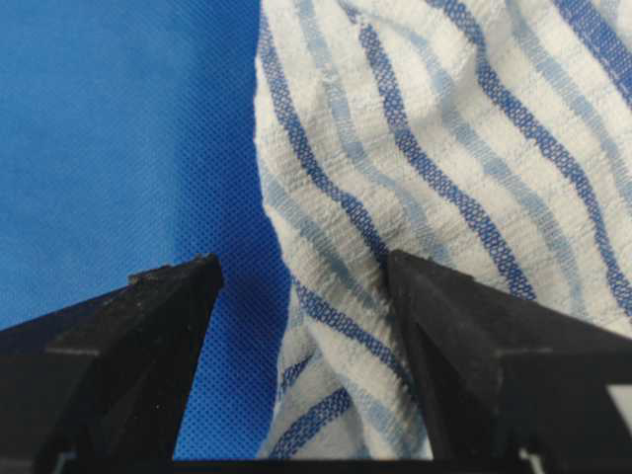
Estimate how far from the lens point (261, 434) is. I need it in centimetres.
Approx. 16.4 centimetres
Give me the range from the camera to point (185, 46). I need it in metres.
Approx. 0.175 metres
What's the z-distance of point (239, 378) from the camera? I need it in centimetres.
Approx. 16.5 centimetres
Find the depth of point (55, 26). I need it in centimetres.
Approx. 17.9 centimetres
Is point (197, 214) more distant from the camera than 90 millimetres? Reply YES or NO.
YES
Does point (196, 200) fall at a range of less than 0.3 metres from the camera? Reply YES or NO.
YES
